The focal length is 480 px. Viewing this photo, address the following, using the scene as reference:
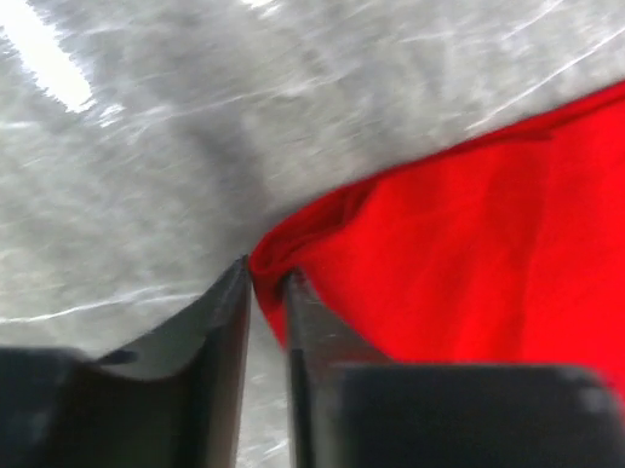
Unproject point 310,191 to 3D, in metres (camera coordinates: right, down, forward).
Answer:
(-0.001, -0.015, 0.169)

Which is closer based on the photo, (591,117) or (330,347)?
(330,347)

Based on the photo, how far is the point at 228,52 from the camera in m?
0.14

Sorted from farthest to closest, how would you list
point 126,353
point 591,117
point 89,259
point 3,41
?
point 591,117 → point 89,259 → point 3,41 → point 126,353

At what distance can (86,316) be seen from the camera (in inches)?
6.69

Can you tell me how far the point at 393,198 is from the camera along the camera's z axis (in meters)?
0.17

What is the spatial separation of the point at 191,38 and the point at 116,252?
76 millimetres

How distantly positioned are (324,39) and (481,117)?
66 millimetres

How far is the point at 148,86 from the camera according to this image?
0.457 ft

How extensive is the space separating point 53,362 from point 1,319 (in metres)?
0.16

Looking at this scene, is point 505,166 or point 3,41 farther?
point 505,166

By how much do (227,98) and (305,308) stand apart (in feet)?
0.26

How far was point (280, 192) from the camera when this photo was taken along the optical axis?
166mm

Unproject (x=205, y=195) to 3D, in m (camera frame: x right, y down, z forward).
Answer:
(-0.037, -0.013, 0.160)

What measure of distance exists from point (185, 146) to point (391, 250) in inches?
3.34

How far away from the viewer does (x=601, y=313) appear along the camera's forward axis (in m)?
0.23

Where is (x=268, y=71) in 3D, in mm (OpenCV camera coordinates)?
(-14, -51, 146)

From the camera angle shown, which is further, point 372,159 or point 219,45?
point 372,159

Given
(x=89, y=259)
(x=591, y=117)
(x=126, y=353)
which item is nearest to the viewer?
(x=126, y=353)

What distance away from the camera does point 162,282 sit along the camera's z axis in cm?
17.1

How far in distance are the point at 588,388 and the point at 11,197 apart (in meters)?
0.16

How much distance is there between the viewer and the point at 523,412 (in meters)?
0.03

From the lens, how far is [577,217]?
20.0cm
